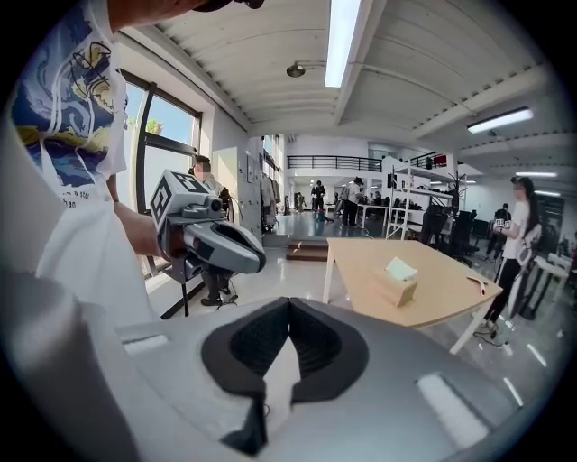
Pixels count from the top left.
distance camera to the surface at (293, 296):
158 cm
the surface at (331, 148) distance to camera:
465 cm
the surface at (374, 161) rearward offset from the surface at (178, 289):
334 cm
